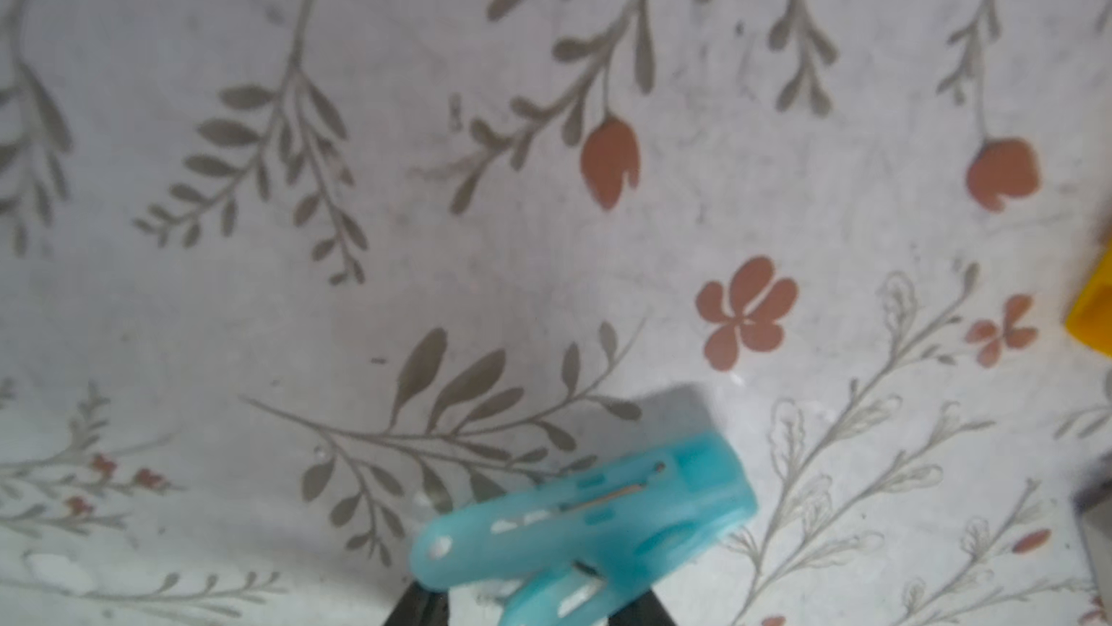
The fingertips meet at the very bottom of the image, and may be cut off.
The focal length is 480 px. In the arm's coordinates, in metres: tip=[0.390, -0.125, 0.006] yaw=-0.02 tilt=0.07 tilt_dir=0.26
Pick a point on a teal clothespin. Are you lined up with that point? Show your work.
Teal clothespin: at (576, 524)
Where the gripper would land: (540, 604)
Offset right in the image ≈ 0.007 m
Offset up in the image ≈ 0.021 m
Image right, in the arm's axes = (cos(yaw), sin(yaw)) = (cos(-0.02), sin(-0.02)) = (1.000, -0.020)
Image up, in the arm's axes = (-sin(yaw), cos(yaw)) = (0.020, 1.000)
Move = offset right × image right + offset up × image up = 0.007 × (1.000, -0.020) + 0.021 × (0.020, 1.000) = (0.007, 0.021) m
New position = tip + move = (0.390, -0.125) + (0.007, 0.021) = (0.397, -0.104) m
Distance to move = √(0.007² + 0.021²) = 0.022 m
Lined up (within 0.02 m)? 0.022 ≥ 0.02, so no
